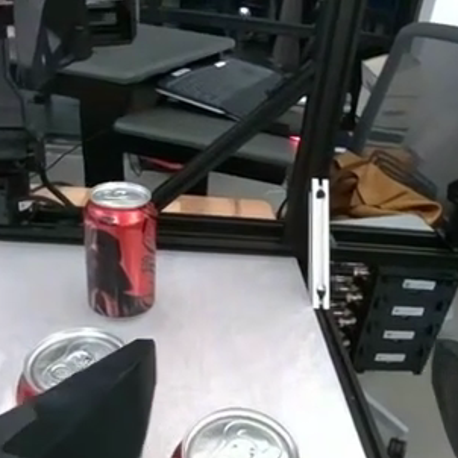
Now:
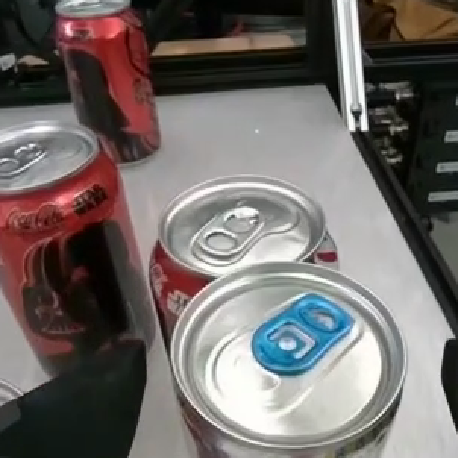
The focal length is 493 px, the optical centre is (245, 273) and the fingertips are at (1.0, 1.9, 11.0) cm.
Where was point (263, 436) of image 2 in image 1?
out of view
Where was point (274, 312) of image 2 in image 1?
out of view
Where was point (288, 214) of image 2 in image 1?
[274, 447]
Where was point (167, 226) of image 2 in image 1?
[187, 445]
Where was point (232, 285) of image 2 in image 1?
out of view
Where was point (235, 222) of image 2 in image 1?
[237, 452]
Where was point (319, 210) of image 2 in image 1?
[295, 446]
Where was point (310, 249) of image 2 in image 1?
out of view
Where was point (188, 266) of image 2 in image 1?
out of view
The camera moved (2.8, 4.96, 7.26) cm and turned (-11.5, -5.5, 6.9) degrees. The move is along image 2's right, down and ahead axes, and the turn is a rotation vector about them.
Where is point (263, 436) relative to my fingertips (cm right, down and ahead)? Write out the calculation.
Same point in image 1: out of view, so can't triangulate
Estimated depth ≈ 9.4 cm
Right of the camera = (x - centre x) · depth / focal length = (263 - 245) · 9.4 / 493 = 0.3 cm
Down from the camera = (y - centre y) · depth / focal length = (436 - 273) · 9.4 / 493 = 3.1 cm
From the fingertips = (right, down, depth) - fingertips = (0.3, 3.1, 9.4) - (1.0, 1.9, 11.0) = (-0.7, 1.2, -1.6) cm
Between the fingers? yes
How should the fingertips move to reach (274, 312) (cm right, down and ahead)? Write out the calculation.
Same point in image 1: out of view, so can't triangulate
Estimated depth ≈ 11.3 cm
Right of the camera = (x - centre x) · depth / focal length = (274 - 245) · 11.3 / 493 = 0.7 cm
Down from the camera = (y - centre y) · depth / focal length = (312 - 273) · 11.3 / 493 = 0.9 cm
From the fingertips = (right, down, depth) - fingertips = (0.7, 0.9, 11.3) - (1.0, 1.9, 11.0) = (-0.3, -1.0, 0.3) cm
Between the fingers? maybe
